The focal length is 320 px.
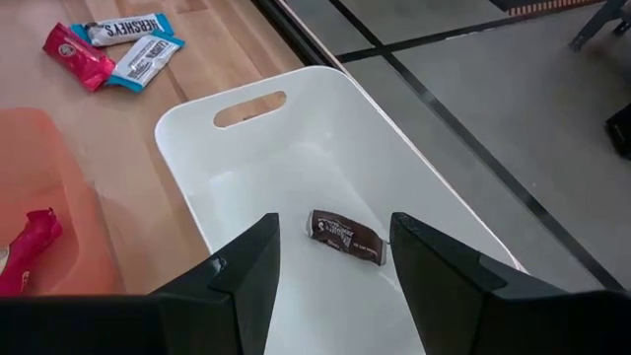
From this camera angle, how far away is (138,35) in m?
0.338

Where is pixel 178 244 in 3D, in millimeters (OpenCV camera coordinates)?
(-98, 50, 230)

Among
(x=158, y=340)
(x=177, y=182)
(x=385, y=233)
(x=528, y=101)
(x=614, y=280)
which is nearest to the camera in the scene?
(x=158, y=340)

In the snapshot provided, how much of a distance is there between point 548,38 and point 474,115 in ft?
3.971

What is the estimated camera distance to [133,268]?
21.6cm

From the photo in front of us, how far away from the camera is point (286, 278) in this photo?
0.740 feet

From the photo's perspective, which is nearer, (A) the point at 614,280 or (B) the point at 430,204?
(B) the point at 430,204

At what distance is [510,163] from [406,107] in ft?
1.855

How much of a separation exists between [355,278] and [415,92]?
166.8 centimetres

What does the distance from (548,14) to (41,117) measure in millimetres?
3301

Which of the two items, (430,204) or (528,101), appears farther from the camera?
(528,101)

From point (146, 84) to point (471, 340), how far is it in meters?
0.328

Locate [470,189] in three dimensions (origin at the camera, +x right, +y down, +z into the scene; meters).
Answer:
(0.695, 0.066, 1.418)

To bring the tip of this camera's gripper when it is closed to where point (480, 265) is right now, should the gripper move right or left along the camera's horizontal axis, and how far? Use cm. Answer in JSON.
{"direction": "right", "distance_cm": 2.6}

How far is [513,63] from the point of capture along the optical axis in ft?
6.653

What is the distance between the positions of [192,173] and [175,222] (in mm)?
39

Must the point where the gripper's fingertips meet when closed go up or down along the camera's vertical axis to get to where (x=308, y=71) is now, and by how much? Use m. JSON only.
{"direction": "up", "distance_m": 0.094}

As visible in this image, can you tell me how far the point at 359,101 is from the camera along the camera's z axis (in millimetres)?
229

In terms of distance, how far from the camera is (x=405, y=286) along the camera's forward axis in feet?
0.318

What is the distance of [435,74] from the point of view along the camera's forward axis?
72.55 inches

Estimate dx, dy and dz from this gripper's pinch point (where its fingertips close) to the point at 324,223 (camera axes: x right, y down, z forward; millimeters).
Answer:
(-3, 16, 122)

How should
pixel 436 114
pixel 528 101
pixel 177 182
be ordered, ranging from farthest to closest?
pixel 528 101 > pixel 436 114 > pixel 177 182

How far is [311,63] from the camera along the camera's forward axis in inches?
13.78

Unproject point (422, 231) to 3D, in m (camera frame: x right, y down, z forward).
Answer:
(0.031, 0.016, 0.091)

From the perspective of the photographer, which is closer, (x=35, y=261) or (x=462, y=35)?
(x=35, y=261)

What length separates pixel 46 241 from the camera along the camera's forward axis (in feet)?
0.673

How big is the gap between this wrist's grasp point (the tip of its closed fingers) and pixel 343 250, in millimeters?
129
